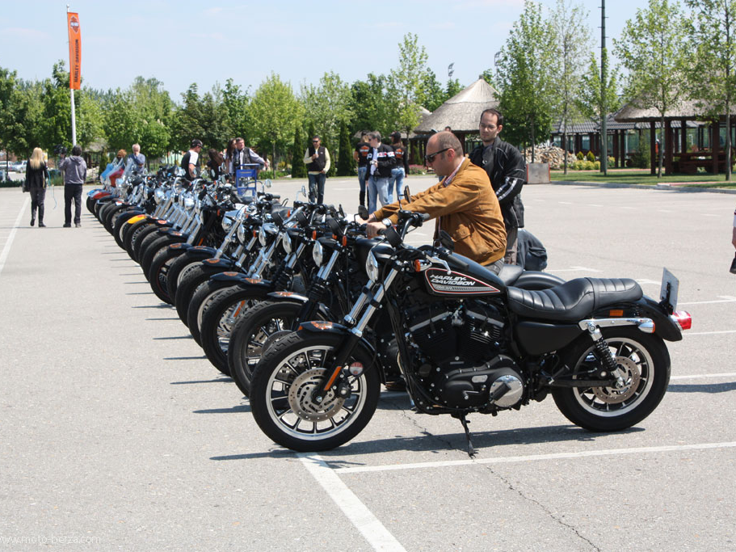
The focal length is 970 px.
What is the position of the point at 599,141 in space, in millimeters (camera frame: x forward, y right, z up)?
(66794, 15856, 9260)

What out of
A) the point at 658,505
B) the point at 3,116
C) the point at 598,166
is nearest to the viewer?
the point at 658,505

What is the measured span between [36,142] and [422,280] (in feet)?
223

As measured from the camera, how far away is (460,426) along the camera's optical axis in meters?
5.82

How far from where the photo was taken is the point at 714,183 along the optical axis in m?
33.2

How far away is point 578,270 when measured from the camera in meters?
12.6

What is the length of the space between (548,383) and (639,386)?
0.59 metres

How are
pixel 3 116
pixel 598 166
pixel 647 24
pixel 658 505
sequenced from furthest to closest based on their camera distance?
pixel 3 116
pixel 598 166
pixel 647 24
pixel 658 505

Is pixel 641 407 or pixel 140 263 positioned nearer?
pixel 641 407

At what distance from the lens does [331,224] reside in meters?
5.94

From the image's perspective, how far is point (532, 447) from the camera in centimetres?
539

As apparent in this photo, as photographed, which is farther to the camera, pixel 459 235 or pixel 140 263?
pixel 140 263

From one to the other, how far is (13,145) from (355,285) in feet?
222

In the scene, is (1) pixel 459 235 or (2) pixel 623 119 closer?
(1) pixel 459 235

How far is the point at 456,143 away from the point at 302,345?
1.75 meters

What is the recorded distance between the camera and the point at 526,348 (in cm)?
531

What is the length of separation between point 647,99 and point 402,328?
37383 millimetres

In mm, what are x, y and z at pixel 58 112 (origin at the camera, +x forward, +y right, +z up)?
(64788, -20718, 10927)

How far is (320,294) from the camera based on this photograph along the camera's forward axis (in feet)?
19.6

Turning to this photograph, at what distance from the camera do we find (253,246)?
8.10m

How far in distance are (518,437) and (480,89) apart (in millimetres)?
65145

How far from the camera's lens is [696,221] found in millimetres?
19460

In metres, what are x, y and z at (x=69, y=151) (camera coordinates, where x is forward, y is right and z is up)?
(58.75, -18.15, 7.55)
